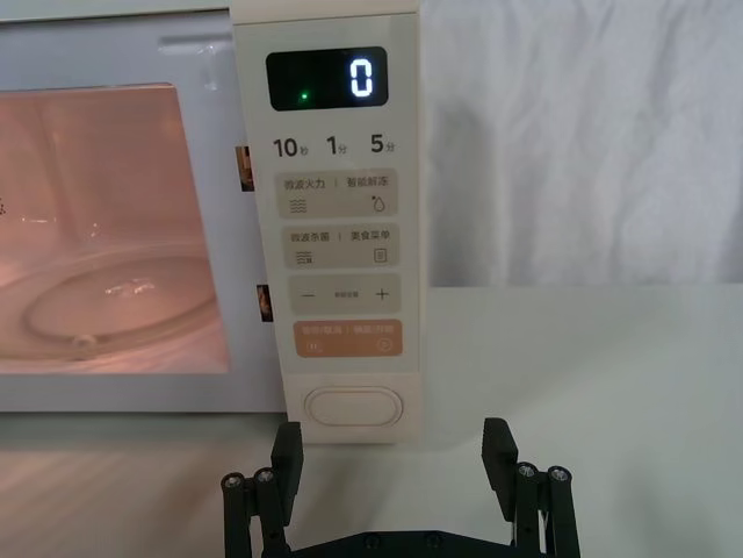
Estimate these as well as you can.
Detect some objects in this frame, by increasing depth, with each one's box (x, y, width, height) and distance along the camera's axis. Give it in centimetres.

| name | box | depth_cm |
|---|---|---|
| white microwave oven | [0, 0, 421, 425] | 22.9 |
| white curtain | [423, 0, 320, 286] | 53.2 |

